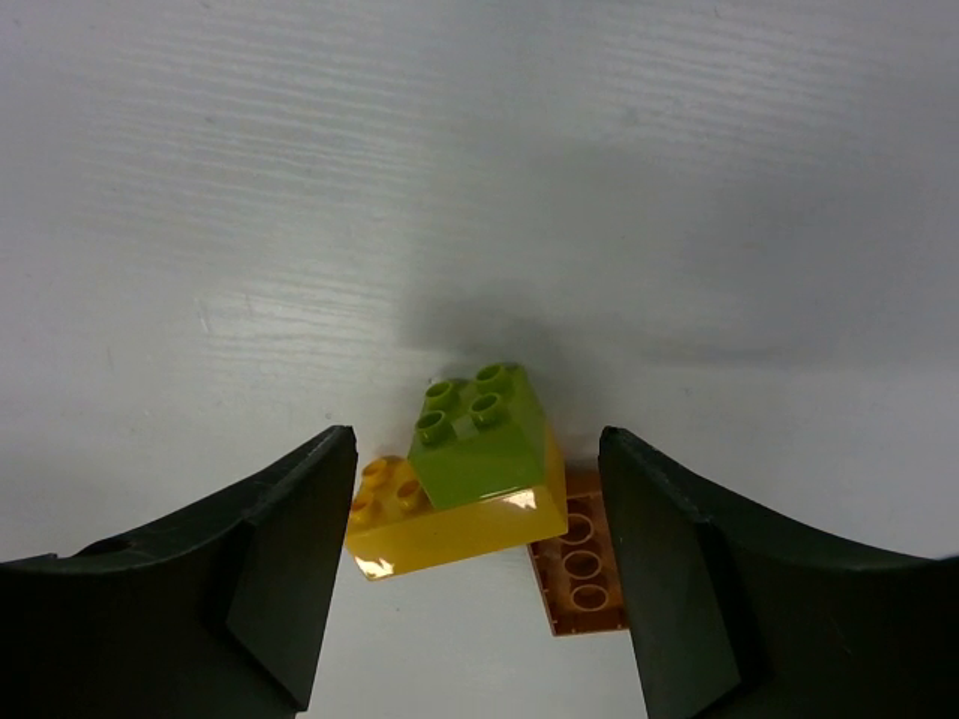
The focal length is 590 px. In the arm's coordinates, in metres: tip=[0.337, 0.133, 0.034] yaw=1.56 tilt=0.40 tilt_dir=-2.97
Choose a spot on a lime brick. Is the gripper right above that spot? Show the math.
Lime brick: at (483, 432)
Spot straight below the gripper: (475, 436)
Offset right in the image ~ 0.002 m
Offset up in the image ~ 0.001 m
Image right, in the arm's axes = (cos(yaw), sin(yaw)) = (cos(1.56), sin(1.56)) = (0.011, 1.000)
Image up, in the arm's axes = (-sin(yaw), cos(yaw)) = (-1.000, 0.011)
Move = offset right * image right + offset up * image up = 0.002 * (0.011, 1.000) + 0.001 * (-1.000, 0.011) = (-0.001, 0.002) m
Target = tip + move = (0.337, 0.133) + (-0.001, 0.002) = (0.336, 0.135) m
Length of the move = sqrt((-0.001)**2 + 0.002**2) = 0.002 m
Lined up (within 0.02 m)? 0.002 < 0.02, so yes
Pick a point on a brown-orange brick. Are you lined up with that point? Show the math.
Brown-orange brick: at (580, 563)
Spot straight below the gripper: (475, 436)
Offset right in the image ~ 0.033 m
Offset up in the image ~ -0.065 m
Image right, in the arm's axes = (cos(yaw), sin(yaw)) = (cos(1.56), sin(1.56)) = (0.011, 1.000)
Image up, in the arm's axes = (-sin(yaw), cos(yaw)) = (-1.000, 0.011)
Move = offset right * image right + offset up * image up = 0.033 * (0.011, 1.000) + (-0.065) * (-1.000, 0.011) = (0.065, 0.032) m
Target = tip + move = (0.337, 0.133) + (0.065, 0.032) = (0.402, 0.165) m
Length of the move = sqrt(0.065**2 + 0.032**2) = 0.072 m
Lined up (within 0.02 m)? 0.072 >= 0.02, so no
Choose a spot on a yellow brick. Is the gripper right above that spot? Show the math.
Yellow brick: at (427, 528)
Spot straight below the gripper: (475, 436)
Offset right in the image ~ -0.013 m
Offset up in the image ~ -0.030 m
Image right, in the arm's axes = (cos(yaw), sin(yaw)) = (cos(1.56), sin(1.56)) = (0.011, 1.000)
Image up, in the arm's axes = (-sin(yaw), cos(yaw)) = (-1.000, 0.011)
Move = offset right * image right + offset up * image up = -0.013 * (0.011, 1.000) + (-0.030) * (-1.000, 0.011) = (0.030, -0.013) m
Target = tip + move = (0.337, 0.133) + (0.030, -0.013) = (0.367, 0.120) m
Length of the move = sqrt(0.030**2 + (-0.013)**2) = 0.033 m
Lined up (within 0.02 m)? 0.033 >= 0.02, so no
